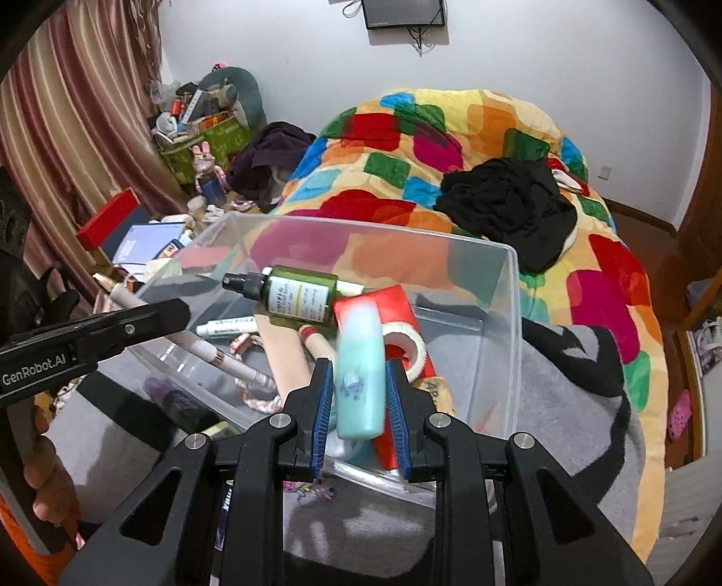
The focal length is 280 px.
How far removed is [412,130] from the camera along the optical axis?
23.89 inches

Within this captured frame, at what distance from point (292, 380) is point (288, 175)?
806 mm

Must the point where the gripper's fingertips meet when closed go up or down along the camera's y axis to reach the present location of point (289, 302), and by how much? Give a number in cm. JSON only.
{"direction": "up", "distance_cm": 3.4}

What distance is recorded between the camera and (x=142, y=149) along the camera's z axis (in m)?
1.151

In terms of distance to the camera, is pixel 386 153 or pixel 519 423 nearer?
pixel 519 423

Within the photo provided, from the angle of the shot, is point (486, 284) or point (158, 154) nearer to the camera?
point (486, 284)

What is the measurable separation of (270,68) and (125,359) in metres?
1.772

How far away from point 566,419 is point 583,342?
84 millimetres

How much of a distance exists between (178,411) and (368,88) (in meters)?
1.666

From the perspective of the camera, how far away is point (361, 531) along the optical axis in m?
0.116

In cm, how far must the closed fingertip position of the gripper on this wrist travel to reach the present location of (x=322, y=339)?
7.2

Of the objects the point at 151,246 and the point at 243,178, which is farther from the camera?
the point at 243,178

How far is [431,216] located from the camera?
0.434 m

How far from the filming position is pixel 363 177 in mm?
551

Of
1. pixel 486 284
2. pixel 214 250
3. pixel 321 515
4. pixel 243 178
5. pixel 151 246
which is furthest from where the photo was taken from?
pixel 243 178

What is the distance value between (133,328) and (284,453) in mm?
98

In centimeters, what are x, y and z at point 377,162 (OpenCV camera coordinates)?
(5.0, -31.3, 58.2)

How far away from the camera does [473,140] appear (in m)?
0.596

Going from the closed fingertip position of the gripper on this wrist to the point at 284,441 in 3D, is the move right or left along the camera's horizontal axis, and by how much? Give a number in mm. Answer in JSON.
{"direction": "left", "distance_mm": 21}

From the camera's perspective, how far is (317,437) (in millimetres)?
74

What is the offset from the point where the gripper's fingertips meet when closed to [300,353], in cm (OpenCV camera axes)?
(-4.1, 0.3, 6.9)

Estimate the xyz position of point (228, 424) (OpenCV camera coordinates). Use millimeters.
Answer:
(-81, 80, 151)

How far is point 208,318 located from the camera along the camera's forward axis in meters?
0.243

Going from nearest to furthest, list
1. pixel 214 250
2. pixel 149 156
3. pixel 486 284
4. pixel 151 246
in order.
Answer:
pixel 486 284, pixel 214 250, pixel 151 246, pixel 149 156

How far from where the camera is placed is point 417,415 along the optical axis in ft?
0.267

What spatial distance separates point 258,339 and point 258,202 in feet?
2.661

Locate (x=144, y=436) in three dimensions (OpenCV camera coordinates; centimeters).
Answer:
(-17.4, 11.3, 15.9)
